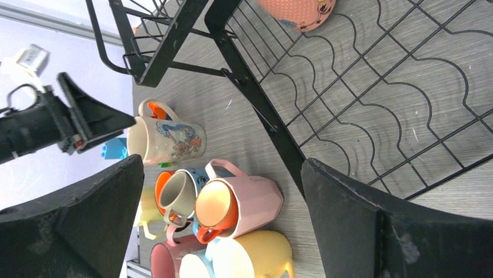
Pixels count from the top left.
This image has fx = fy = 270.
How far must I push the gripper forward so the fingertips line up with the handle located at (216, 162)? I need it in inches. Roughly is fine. 6 inches
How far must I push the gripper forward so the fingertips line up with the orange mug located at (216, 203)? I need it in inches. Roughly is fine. 3 inches
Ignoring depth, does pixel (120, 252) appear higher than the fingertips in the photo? no
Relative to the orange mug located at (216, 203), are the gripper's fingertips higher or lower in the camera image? higher
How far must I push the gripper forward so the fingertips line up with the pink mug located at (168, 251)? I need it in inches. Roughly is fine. 2 inches
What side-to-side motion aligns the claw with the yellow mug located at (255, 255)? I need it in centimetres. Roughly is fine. 4 centimetres to the right
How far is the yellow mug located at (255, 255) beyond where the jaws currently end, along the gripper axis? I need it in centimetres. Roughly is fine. 2 centimetres
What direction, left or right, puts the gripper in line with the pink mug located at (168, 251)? left
